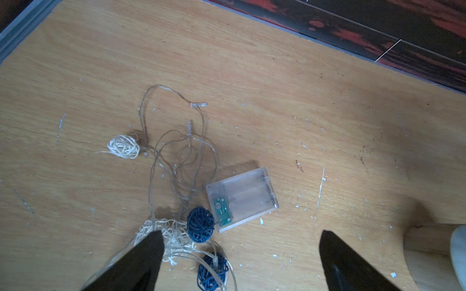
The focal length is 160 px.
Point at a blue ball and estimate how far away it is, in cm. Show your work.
Pixel: (199, 223)
Edge pixels: (186, 224), (214, 224)
Apparent size = 214 - 186 = 28 px
Physical size: about 2.8 cm
Distance from the camera = focal length * physical size / apparent size = 160 * 2.8 / 28 = 16.0 cm
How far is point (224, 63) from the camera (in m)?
0.28
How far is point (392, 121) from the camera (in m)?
0.32
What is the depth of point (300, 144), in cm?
25.5
